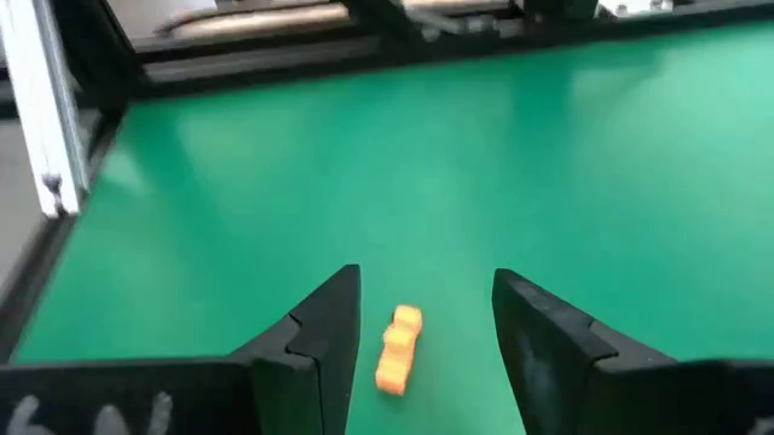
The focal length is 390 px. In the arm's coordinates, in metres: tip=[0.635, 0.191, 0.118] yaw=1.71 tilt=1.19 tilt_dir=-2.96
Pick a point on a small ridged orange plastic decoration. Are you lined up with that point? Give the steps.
Small ridged orange plastic decoration: pixel (402, 332)
Where the gripper would land if lowered vertically: (435, 392)
Offset right in the image ~ -0.012 m
Offset up in the image ~ 0.018 m
Image right, in the arm's axes = (cos(yaw), sin(yaw)) = (cos(1.71), sin(1.71)) = (-0.139, 0.990)
Image up, in the arm's axes = (-sin(yaw), cos(yaw)) = (-0.990, -0.139)
Move = offset right * image right + offset up * image up = -0.012 * (-0.139, 0.990) + 0.018 * (-0.990, -0.139) = (-0.016, -0.014) m
Goal = tip + move = (0.635, 0.191) + (-0.016, -0.014) = (0.619, 0.177) m
Distance to move = sqrt((-0.016)**2 + (-0.014)**2) = 0.021 m
Lined up (within 0.02 m)? 0.021 >= 0.02, so no
